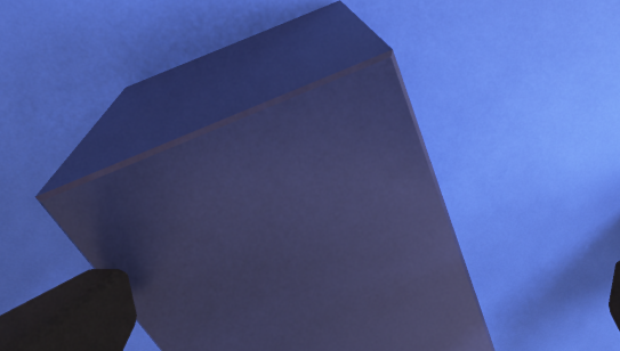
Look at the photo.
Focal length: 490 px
Distance of the spot at (200, 238) from the lens? Report lengths in cm. No need to be exact. Say it as you would aloud.
=> nine centimetres
Between the box near (278, 223) and the spot at (494, 263), what's the distance? Report lengths in cm. No need to be exact. Say it as you would aloud.
=> twelve centimetres
Answer this for the image: the box near (278, 223) closer to the camera than the spot at (613, 51)?
=> yes
Quick one: the spot at (592, 212) or the spot at (323, 256), which is farther out from the camera?
=> the spot at (592, 212)
What is the direct line distance between the spot at (592, 212) and the spot at (323, 256)? Report lengths in cm. No need to be exact. Say it as you would aloud.
=> thirteen centimetres
Could you tell me how far apart the spot at (200, 238) and the spot at (613, 51) really are? Report lengths in cm. No need to be exact. Say it as you would aloud.
=> fourteen centimetres
What's the spatial distance between the spot at (275, 210) and the spot at (214, 182)? Report lengths in cm. No need to be exact. Say it as you would aloud.
=> one centimetre
camera to the spot at (275, 210) distance pls
Report lengths in cm. No need to be exact. Say it as you would aloud.
=> nine centimetres
